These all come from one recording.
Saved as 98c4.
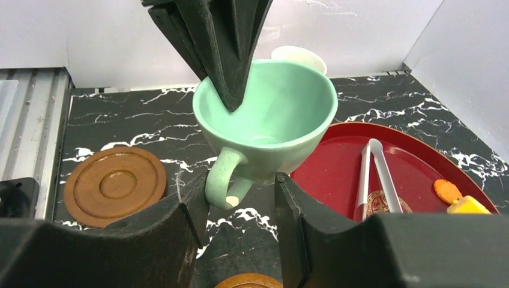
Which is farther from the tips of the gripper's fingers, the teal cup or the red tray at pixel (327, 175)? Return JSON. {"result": "red tray"}
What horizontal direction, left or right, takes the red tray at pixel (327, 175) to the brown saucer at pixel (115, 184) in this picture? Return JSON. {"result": "left"}
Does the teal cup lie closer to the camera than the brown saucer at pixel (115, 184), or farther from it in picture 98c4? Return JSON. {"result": "closer"}
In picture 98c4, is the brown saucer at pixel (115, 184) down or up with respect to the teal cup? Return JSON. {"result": "down"}
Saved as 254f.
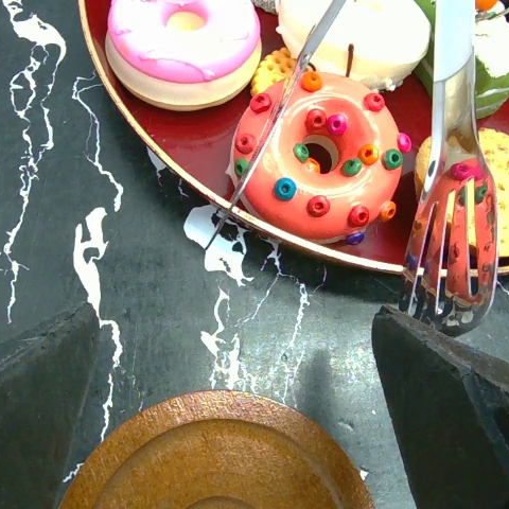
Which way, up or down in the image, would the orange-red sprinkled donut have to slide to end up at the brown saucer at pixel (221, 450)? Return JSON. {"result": "down"}
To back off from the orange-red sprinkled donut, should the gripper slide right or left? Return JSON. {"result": "left"}
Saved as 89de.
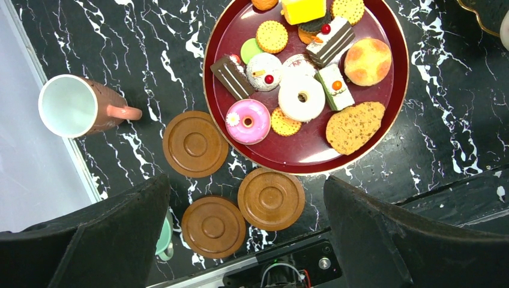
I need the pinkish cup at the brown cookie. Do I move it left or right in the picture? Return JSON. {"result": "right"}
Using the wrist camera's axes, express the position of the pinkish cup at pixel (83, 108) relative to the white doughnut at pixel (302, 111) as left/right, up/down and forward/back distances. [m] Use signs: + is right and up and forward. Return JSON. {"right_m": -0.317, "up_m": 0.005, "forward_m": 0.000}
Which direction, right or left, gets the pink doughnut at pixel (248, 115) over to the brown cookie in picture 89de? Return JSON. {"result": "right"}
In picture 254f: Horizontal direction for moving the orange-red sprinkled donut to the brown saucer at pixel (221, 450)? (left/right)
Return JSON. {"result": "left"}
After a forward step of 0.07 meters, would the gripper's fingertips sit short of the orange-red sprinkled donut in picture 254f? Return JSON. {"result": false}
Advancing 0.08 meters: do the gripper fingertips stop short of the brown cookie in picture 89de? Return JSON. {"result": true}
